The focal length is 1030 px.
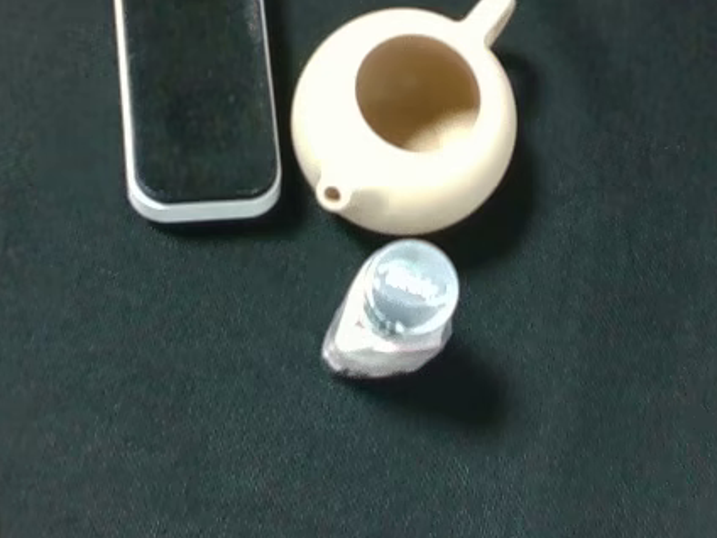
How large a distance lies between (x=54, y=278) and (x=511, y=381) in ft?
0.61

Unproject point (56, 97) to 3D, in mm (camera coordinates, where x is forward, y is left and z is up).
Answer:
(421, 122, 70)

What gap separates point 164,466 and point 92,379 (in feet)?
0.14

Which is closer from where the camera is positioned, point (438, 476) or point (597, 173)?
point (438, 476)

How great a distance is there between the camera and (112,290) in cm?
40.3

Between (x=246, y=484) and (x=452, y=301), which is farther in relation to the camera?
(x=246, y=484)

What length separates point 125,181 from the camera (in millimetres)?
416

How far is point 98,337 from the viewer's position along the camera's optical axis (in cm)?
39.7

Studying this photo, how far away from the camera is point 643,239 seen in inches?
17.62

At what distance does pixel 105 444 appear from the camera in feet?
1.27

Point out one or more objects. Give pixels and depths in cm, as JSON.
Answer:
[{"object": "cream teapot", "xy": [408, 119], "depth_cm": 40.4}, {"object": "black eraser", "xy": [195, 63], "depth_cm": 40.7}, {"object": "small bottle", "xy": [396, 305], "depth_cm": 33.6}]

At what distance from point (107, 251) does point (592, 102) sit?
0.22m

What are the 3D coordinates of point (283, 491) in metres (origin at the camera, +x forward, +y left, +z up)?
(0.393, 0.029, -0.085)

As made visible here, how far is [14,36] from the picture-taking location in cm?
42.5

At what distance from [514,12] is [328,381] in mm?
191

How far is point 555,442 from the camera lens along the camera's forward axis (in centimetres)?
41.6

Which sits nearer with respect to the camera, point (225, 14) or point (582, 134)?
point (225, 14)

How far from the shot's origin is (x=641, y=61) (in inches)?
18.59
